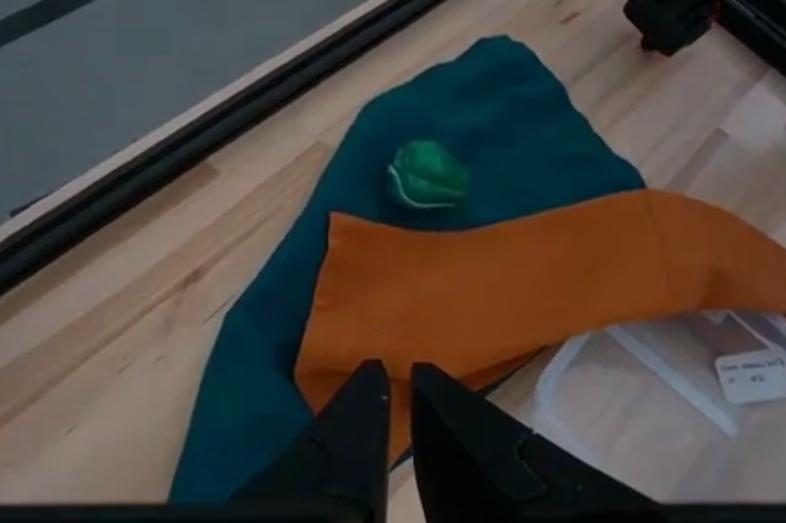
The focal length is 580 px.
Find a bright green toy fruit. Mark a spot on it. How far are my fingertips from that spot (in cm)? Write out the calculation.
Where the fingertips would meet: pixel (399, 395), depth: about 11.0 cm
Bright green toy fruit: pixel (426, 172), depth: about 38.9 cm
Ahead = object depth - fingertip depth = 38.9 - 11.0 = 27.9 cm
Right of the fingertips: about 4.4 cm
Down from the fingertips: about -10.2 cm
Distance = sqrt(ahead^2 + right^2 + down^2) = sqrt(27.9^2 + 4.4^2 + (-10.2)^2) = 30.0 cm
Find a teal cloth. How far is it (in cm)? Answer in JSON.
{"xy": [487, 105], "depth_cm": 46.7}
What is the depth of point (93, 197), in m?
0.37
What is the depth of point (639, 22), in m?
0.46
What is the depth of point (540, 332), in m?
0.33
